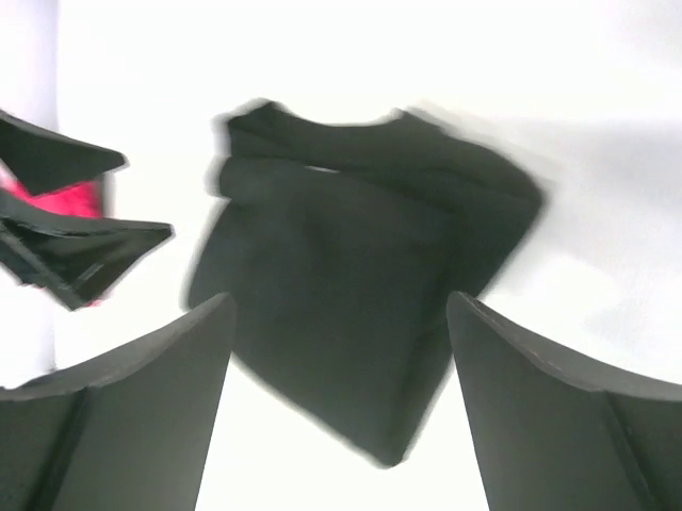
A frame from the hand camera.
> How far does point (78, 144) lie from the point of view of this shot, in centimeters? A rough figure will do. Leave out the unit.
32
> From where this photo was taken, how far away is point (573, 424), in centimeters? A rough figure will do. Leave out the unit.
7
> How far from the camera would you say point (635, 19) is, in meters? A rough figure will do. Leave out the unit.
0.20
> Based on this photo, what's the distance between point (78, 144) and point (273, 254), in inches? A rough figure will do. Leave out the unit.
7
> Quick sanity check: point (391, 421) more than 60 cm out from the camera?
no
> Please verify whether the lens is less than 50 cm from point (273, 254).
yes
